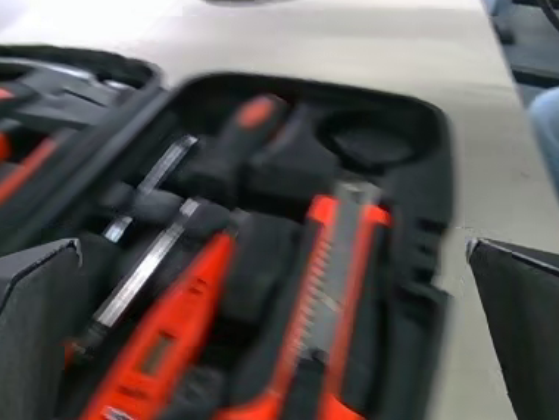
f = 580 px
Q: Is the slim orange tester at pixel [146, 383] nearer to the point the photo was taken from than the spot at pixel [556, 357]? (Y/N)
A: N.
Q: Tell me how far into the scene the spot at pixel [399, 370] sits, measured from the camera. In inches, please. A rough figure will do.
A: 7
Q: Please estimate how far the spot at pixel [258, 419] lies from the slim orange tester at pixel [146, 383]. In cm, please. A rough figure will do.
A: 3
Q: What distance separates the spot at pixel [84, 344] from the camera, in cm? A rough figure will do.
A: 17
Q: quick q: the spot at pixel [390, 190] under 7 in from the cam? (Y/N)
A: N.
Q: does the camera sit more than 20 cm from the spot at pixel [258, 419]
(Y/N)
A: N.
